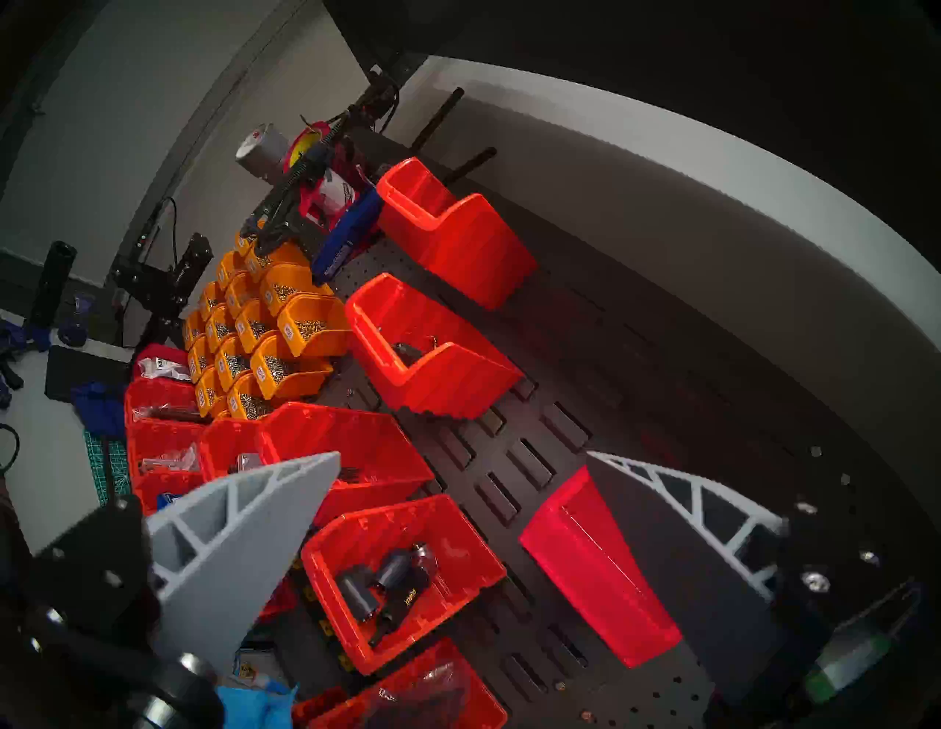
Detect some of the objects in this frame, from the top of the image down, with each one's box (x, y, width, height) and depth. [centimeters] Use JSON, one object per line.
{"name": "red storage bin", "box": [377, 158, 160, 152], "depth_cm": 30.5}
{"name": "orange storage bin", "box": [245, 242, 65, 41], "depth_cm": 61.4}
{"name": "orange storage bin", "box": [259, 263, 74, 54], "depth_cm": 56.8}
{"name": "orange storage bin", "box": [225, 272, 32, 46], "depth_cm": 60.9}
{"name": "red storage bin", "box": [346, 273, 176, 146], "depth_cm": 29.4}
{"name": "orange storage bin", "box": [198, 280, 26, 42], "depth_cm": 67.7}
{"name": "orange storage bin", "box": [278, 294, 74, 63], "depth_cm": 52.8}
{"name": "orange storage bin", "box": [235, 299, 42, 54], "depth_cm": 57.0}
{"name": "orange storage bin", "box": [205, 304, 31, 49], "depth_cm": 62.8}
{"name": "orange storage bin", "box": [250, 332, 83, 68], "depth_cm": 50.3}
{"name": "orange storage bin", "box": [188, 334, 24, 50], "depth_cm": 62.3}
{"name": "orange storage bin", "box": [214, 336, 37, 56], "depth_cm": 57.4}
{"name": "orange storage bin", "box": [195, 366, 31, 51], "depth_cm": 57.1}
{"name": "red storage bin", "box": [258, 402, 175, 125], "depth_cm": 42.5}
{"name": "red storage bin", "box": [198, 418, 63, 64], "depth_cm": 39.9}
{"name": "red storage bin", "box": [519, 467, 163, 201], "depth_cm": 19.7}
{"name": "red storage bin", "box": [301, 495, 205, 180], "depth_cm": 35.2}
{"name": "clear plastic bag", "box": [358, 661, 112, 68], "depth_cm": 26.6}

